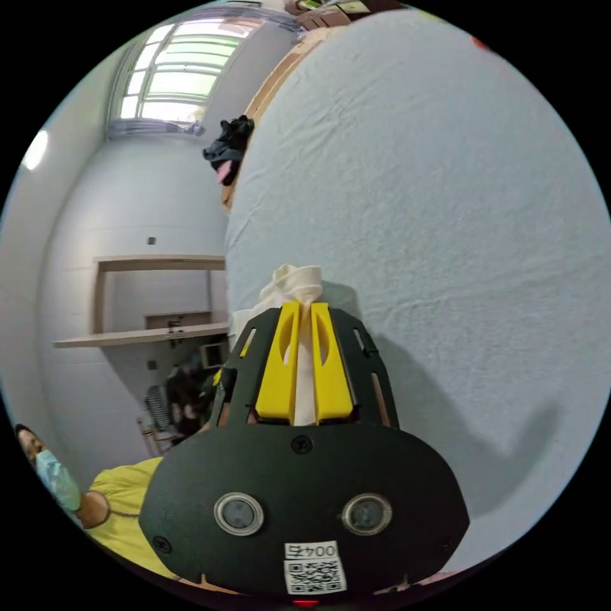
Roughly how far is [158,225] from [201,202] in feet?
2.669

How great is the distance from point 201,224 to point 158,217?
72.4 cm

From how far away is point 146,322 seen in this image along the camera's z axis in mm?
2074

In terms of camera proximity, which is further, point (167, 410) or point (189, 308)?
point (189, 308)

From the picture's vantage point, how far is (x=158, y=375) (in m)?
1.792

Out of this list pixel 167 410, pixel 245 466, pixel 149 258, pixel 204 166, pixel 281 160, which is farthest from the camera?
pixel 204 166

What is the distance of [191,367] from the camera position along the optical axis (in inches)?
72.28

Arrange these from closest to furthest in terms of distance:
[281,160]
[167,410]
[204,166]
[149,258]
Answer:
[281,160] < [167,410] < [149,258] < [204,166]

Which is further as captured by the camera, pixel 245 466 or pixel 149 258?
pixel 149 258

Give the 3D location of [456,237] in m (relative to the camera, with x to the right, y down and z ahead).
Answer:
(0.182, -0.090, 0.159)

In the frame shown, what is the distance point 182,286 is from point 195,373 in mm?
1582

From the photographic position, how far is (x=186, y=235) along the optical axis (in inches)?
89.32

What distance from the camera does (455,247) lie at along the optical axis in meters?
0.165

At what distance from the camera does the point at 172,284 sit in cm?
244.5

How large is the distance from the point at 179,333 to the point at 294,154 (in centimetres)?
149.9

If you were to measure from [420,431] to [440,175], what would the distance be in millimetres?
373

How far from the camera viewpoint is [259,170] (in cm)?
54.7

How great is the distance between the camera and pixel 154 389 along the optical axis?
57.94 inches

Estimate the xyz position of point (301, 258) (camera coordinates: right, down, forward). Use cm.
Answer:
(-1.0, -9.9, 32.8)

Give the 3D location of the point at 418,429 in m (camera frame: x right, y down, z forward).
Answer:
(0.171, 0.181, 0.203)

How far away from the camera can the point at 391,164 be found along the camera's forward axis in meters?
0.207

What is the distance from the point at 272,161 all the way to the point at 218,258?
254.5 centimetres
